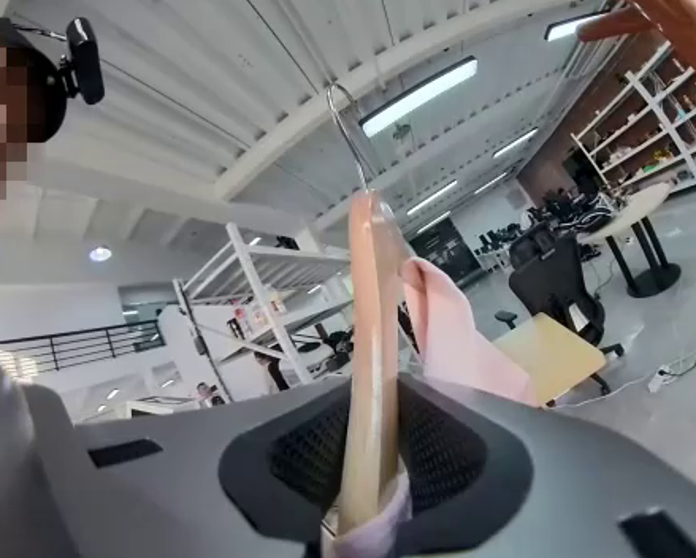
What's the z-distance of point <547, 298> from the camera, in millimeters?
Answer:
about 1141 mm
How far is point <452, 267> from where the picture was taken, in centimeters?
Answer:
about 499.0 cm
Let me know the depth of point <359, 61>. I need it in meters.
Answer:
about 1.459 m
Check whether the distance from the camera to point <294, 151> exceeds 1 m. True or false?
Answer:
true
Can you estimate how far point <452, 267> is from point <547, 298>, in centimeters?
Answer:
about 403.0 cm
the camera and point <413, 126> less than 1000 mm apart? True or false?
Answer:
false
